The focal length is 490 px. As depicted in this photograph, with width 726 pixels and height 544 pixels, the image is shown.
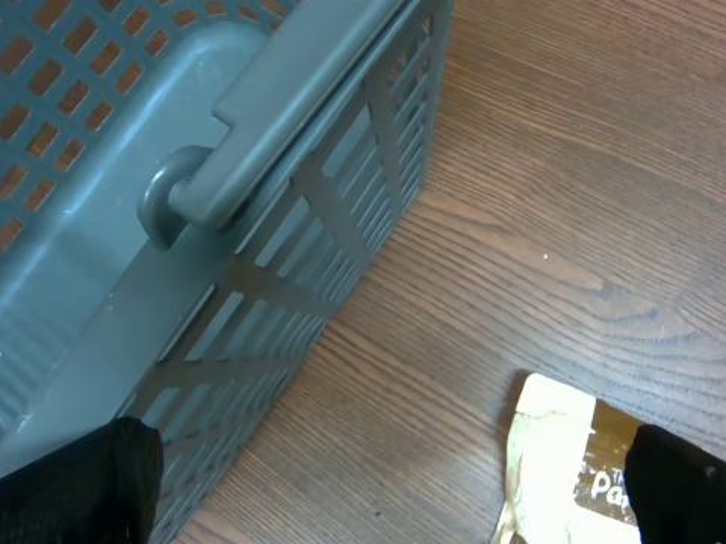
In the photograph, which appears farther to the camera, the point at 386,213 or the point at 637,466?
the point at 386,213

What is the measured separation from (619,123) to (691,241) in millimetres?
102

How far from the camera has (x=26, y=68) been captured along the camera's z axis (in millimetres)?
313

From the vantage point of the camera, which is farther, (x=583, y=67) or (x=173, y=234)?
(x=583, y=67)

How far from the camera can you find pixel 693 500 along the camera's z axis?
0.073 m

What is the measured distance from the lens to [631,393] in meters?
0.321

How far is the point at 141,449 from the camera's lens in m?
0.097

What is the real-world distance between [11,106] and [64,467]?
0.329m

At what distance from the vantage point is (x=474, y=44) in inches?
15.43

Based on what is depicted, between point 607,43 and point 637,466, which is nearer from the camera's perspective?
point 637,466

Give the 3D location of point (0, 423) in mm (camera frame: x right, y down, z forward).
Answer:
(-263, 111, 367)

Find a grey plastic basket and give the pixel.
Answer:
[129, 227]

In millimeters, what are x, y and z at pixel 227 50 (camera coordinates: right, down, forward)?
(-109, -179, 401)

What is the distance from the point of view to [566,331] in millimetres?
336

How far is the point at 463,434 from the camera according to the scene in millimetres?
335

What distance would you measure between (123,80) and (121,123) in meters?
0.032

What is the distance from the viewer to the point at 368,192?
227mm
